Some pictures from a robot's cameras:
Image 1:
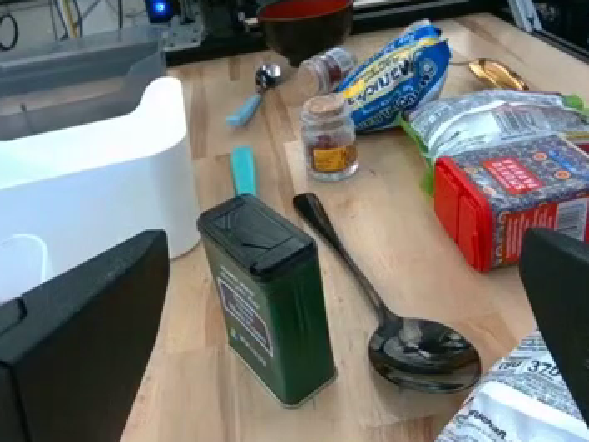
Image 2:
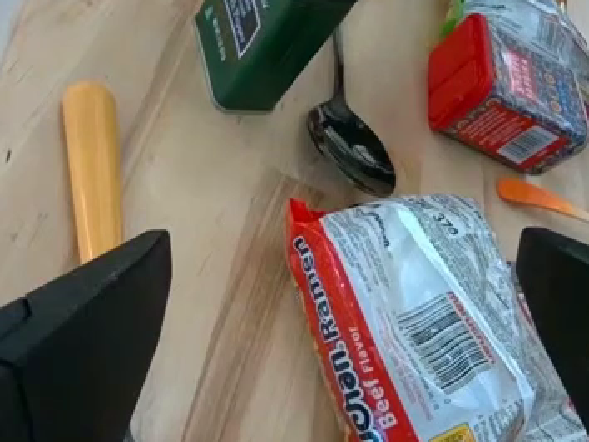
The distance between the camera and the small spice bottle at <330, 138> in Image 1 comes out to 40 cm.
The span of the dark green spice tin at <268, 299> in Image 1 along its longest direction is 10 cm.
